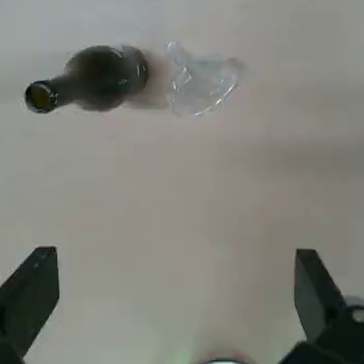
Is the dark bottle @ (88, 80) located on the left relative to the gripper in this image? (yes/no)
Yes
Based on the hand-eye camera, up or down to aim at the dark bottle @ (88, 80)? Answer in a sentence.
In the gripper's camera frame, the direction toward the dark bottle @ (88, 80) is up.
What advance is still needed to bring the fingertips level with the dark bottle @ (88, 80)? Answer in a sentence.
In the pointing direction, the distance still to close between the jaws and the dark bottle @ (88, 80) is 0.308m.
